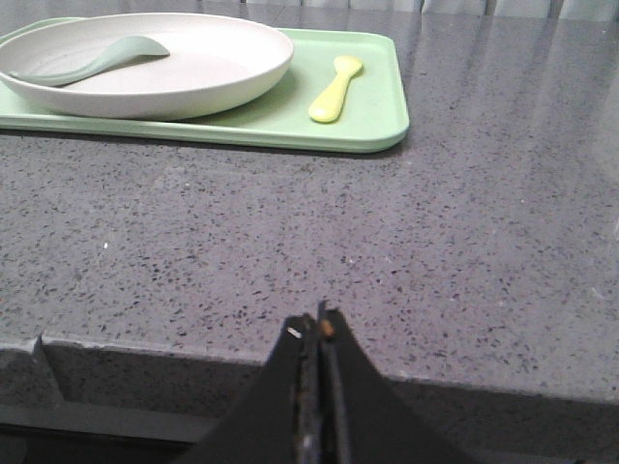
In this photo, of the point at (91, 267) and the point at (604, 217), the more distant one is the point at (604, 217).
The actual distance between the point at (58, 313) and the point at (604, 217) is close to 26.8 cm.
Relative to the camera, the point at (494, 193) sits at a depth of 27.4 cm.
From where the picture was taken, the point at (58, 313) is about 19.0 cm away.
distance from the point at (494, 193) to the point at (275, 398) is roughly 23.1 cm
